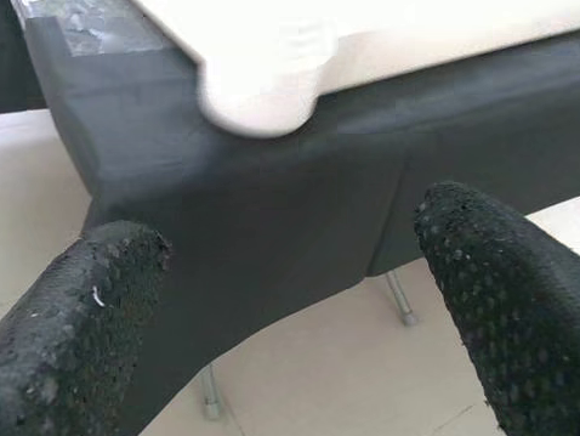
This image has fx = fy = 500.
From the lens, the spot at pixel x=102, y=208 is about 19.5 centimetres away.
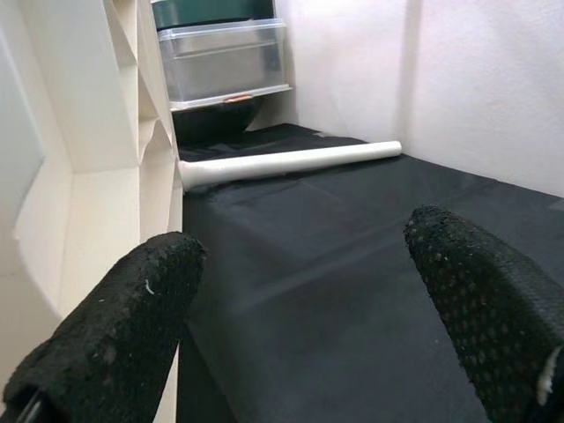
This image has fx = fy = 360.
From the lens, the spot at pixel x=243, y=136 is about 90.2 centimetres away.
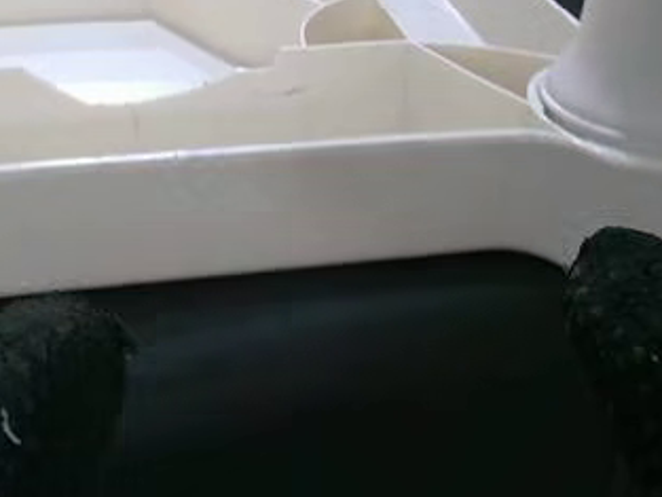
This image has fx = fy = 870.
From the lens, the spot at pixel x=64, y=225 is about 17.0 centimetres away.
